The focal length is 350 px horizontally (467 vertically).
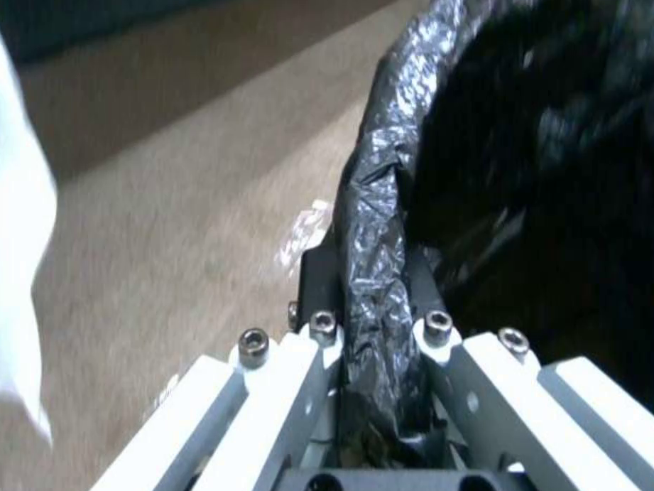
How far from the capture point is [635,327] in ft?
0.647

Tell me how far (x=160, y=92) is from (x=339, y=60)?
35.8cm

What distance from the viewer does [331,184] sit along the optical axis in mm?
520

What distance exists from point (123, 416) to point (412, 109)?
31.1cm

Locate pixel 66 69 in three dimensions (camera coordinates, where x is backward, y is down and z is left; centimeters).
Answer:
(-48.5, -18.7, 37.0)

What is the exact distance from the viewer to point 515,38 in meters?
0.155

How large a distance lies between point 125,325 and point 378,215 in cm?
31.9

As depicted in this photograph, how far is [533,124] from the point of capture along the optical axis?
18.2 centimetres

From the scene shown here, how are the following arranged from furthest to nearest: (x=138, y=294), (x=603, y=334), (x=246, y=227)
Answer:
(x=246, y=227), (x=138, y=294), (x=603, y=334)

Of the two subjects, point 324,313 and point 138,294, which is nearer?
point 324,313

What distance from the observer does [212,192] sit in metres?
0.448

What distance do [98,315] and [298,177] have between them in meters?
0.281

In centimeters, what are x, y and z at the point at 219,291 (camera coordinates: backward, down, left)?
(-38.2, 3.8, 11.8)

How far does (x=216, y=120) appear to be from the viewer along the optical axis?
0.515m

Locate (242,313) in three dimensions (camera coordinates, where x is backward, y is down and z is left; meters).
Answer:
(-0.376, 0.055, 0.092)

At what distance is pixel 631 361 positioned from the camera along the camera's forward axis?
0.200 metres

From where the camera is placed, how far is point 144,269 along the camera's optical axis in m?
0.369

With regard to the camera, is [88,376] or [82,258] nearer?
[88,376]

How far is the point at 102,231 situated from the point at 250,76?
320mm

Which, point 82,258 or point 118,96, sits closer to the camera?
point 82,258

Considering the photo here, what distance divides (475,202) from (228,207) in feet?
1.057

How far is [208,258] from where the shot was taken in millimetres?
398

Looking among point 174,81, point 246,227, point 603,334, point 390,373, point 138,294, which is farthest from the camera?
point 174,81
